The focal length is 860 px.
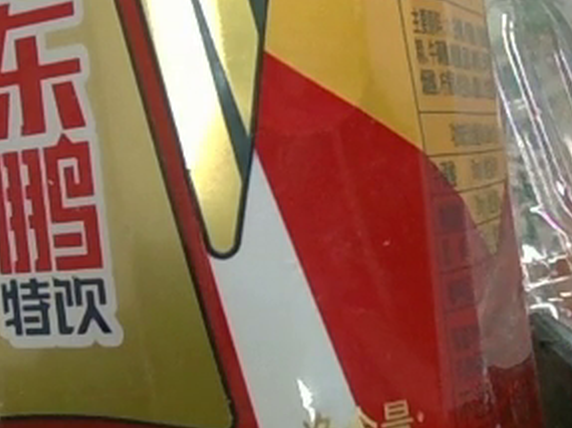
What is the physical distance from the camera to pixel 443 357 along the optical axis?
8.1 cm

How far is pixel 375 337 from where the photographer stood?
7.8cm

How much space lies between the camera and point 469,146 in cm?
9.1

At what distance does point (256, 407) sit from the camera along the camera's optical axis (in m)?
0.076

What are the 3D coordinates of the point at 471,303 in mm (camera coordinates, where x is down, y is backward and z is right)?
(9, -87, 19)

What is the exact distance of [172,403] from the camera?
3.03 inches

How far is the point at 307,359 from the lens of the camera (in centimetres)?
7.7

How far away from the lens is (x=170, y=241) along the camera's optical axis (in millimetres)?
78

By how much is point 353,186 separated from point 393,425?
0.072 ft

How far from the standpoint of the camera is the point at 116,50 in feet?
0.262

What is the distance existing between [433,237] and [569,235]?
0.119 metres

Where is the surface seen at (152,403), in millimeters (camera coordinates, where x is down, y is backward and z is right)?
(17, -77, -12)

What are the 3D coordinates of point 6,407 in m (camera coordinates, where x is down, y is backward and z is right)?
(0.018, -0.083, -0.026)

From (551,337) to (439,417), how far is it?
5.2 cm

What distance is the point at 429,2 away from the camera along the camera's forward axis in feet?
0.285

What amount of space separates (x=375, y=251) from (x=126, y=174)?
0.024 metres
